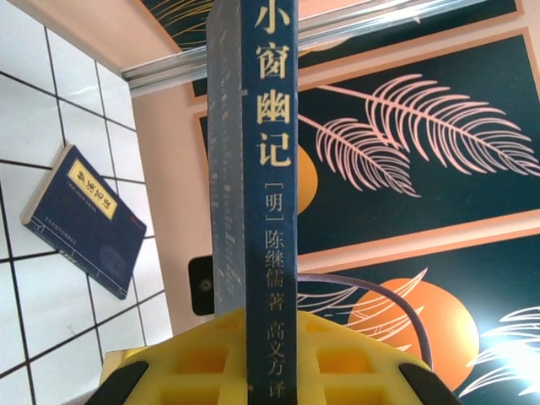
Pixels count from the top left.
Depth of the surface at (36, 236) from the viewer?
0.357m
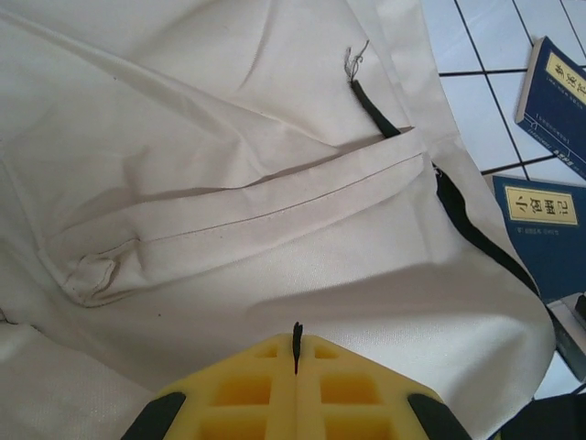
Depth of the surface at (154, 196) from the viewer?
0.187m
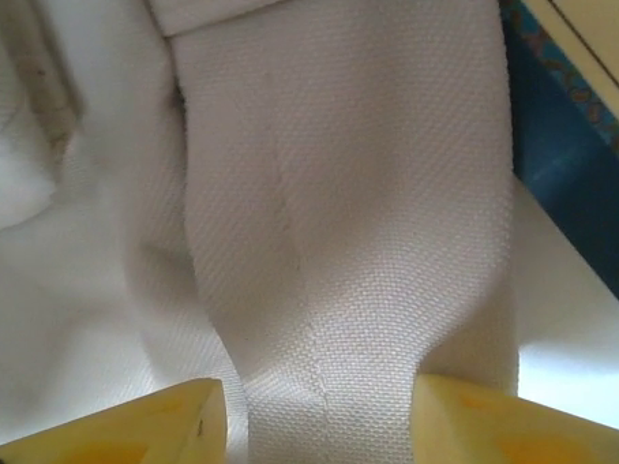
Depth of the surface at (600, 412) from the viewer?
0.098m
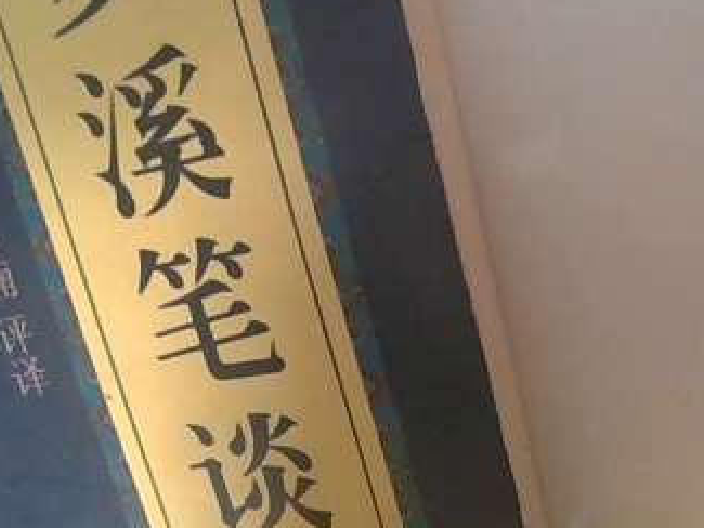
Depth of the surface at (397, 511) from the viewer?
0.089m
